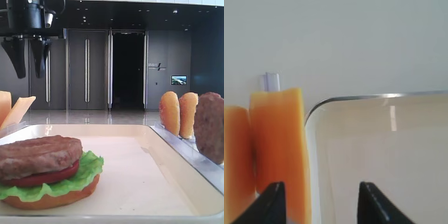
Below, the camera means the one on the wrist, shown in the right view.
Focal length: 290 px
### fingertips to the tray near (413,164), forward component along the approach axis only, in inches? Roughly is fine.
5 inches along the approach axis.

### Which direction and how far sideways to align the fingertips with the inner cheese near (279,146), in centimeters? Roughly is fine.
3 centimeters left, more or less.

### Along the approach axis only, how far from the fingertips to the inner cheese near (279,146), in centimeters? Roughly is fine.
Roughly 6 centimeters ahead of the tips.

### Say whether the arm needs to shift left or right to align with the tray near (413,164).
That's right.

